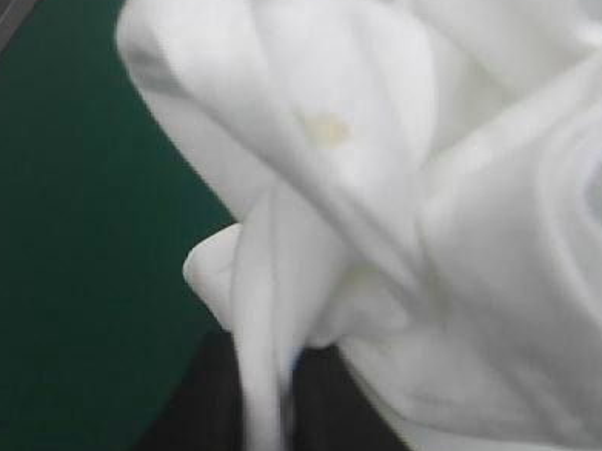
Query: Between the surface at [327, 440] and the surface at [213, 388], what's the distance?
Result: About 1.8 cm.
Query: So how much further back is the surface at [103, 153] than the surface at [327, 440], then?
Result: About 34.7 cm.
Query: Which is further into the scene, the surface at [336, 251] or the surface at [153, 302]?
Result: The surface at [153, 302].
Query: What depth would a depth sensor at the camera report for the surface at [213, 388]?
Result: About 9.8 cm.
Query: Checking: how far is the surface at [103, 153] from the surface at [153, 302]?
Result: About 10.9 cm.
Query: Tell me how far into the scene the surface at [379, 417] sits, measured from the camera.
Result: About 9.3 cm.
